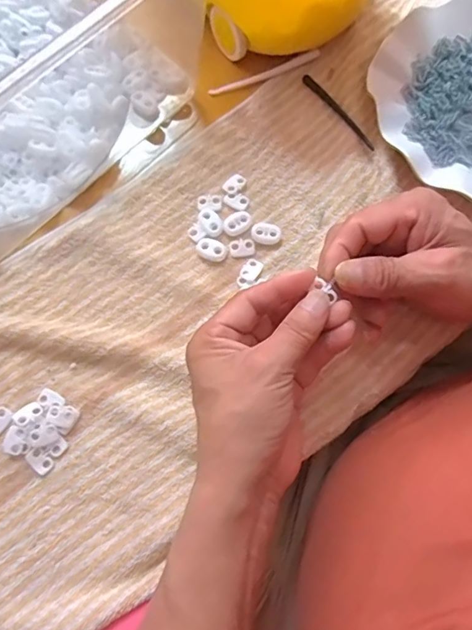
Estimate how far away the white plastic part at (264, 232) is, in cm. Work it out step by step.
Edges: (250, 234), (282, 234)
Real size across the line of sight ≈ 2.3 cm
Apparent size = 282 - 250 = 32 px
Focal length ≈ 500 px
Distance from the camera = focal length × real size / apparent size = 500 × 2.3 / 32 = 35.9 cm
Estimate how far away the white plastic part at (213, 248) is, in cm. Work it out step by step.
Edges: (195, 249), (227, 249)
Real size across the line of sight ≈ 2.4 cm
Apparent size = 227 - 195 = 32 px
Distance from the camera = focal length × real size / apparent size = 500 × 2.4 / 32 = 37.5 cm
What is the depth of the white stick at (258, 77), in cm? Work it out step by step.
Edges: (210, 95), (320, 53)
Real size across the line of sight ≈ 9.5 cm
Apparent size = √((320 - 210)² + (95 - 53)²) = 118 px
Distance from the camera = focal length × real size / apparent size = 500 × 9.5 / 118 = 40.3 cm
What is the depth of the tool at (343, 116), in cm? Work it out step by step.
Edges: (303, 76), (374, 147)
Real size across the line of sight ≈ 8.0 cm
Apparent size = √((374 - 303)² + (147 - 76)²) = 100 px
Distance from the camera = focal length × real size / apparent size = 500 × 8.0 / 100 = 40.0 cm
